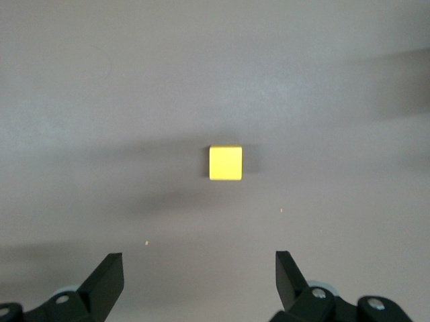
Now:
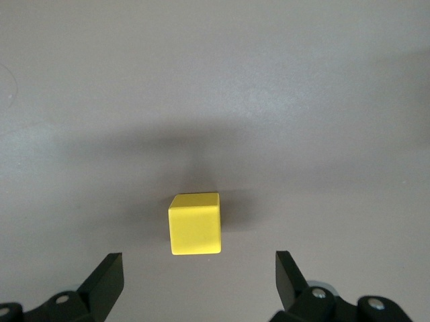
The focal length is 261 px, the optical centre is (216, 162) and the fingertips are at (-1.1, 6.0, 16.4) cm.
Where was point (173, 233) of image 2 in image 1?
[211, 163]
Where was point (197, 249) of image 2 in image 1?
[226, 175]
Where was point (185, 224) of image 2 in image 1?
[219, 157]
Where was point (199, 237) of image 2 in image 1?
[228, 167]
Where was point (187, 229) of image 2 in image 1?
[220, 161]
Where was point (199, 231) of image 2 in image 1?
[228, 163]
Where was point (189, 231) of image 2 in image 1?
[222, 162]
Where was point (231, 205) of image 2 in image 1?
[249, 153]
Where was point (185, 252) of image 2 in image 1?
[217, 177]
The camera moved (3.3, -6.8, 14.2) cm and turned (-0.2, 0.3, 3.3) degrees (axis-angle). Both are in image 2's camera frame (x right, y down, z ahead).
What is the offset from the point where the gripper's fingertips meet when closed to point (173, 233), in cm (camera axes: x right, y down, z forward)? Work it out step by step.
Match in image 1: (211, 163)
Lens distortion: small
With the camera's turn undone = (211, 163) rotated by (0.2, -0.3, -3.3) degrees = (210, 162)
Parallax in y = 162 - 233 = -71 px
Pixels from centre = 162 - 162 = 0 px
Depth = (focal length * move down - pixels from centre * move ahead) / parallax = (261 * (-6.8) - 0 * 14.2) / (-71) = (-1774.8 - 0) / (-71) = -1774.8 / (-71) = 25.0 cm
Right of the camera = (x - centre x) * depth / focal length = (173 - 216) * 25.0 / 261 = -4.1 cm
Down from the camera = (y - centre y) * depth / focal length = (233 - 162) * 25.0 / 261 = 6.8 cm
Offset = (right, down, depth) - fingertips = (-4.1, 6.8, 25.0) - (-1.1, 6.0, 16.4) = (-3.0, 0.8, 8.6) cm
Is that point where the fingertips would close? no
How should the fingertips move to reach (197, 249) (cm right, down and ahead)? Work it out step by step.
Match in image 1: (226, 175)
Lens distortion: small
With the camera's turn undone = (226, 175) rotated by (0.2, -0.3, -3.3) degrees = (225, 174)
Parallax in y = 174 - 249 = -75 px
Pixels from centre = 174 - 162 = 12 px
Depth = (focal length * move down - pixels from centre * move ahead) / parallax = (261 * (-6.8) - 12 * 14.2) / (-75) = (-1774.8 - 170.4) / (-75) = -1945.2 / (-75) = 25.9 cm
Right of the camera ~ -1.9 cm
Down from the camera ~ 8.8 cm
Offset = (right, down, depth) - fingertips = (-1.9, 8.8, 25.9) - (-1.1, 6.0, 16.4) = (-0.8, 2.8, 9.5) cm
Is that point where the fingertips would close? no
